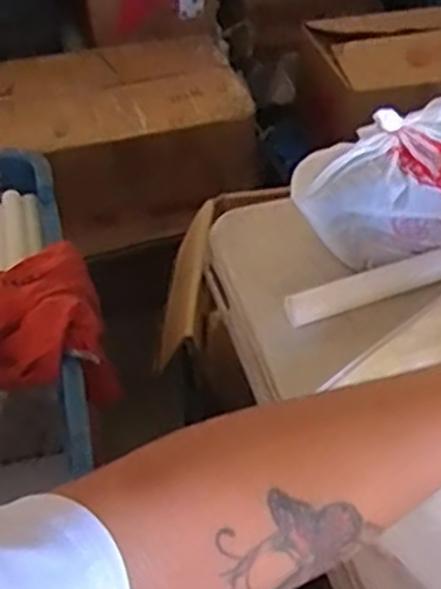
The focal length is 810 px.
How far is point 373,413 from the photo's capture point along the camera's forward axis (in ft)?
1.25

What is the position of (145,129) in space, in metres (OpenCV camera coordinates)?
(-0.127, -0.274, 1.364)

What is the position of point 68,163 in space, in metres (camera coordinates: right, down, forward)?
(-0.250, -0.213, 1.329)

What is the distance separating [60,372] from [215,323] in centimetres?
18.8

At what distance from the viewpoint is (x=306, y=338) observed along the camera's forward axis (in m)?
0.59

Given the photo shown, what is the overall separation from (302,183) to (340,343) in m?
0.12

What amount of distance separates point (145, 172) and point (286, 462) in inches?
42.49

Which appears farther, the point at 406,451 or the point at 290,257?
the point at 290,257

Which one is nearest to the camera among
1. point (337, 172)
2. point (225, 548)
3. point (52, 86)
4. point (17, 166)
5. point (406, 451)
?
point (225, 548)

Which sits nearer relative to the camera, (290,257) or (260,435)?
(260,435)

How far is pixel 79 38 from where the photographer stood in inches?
68.05

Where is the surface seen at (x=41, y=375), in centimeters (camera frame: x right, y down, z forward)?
(-17.8, 8.0, 79.0)

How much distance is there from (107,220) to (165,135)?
190mm

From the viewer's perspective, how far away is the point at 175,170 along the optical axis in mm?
1408

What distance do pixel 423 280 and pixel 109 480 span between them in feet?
1.09

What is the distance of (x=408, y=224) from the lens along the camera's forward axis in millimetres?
596

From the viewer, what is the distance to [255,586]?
358 mm

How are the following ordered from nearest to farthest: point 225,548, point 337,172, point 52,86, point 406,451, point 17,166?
point 225,548 < point 406,451 < point 337,172 < point 17,166 < point 52,86

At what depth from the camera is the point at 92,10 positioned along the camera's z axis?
5.591 feet

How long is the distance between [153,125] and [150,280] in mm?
270

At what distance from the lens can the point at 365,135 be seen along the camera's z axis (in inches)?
24.68

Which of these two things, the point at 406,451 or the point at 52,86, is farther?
the point at 52,86

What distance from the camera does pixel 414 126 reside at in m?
0.63
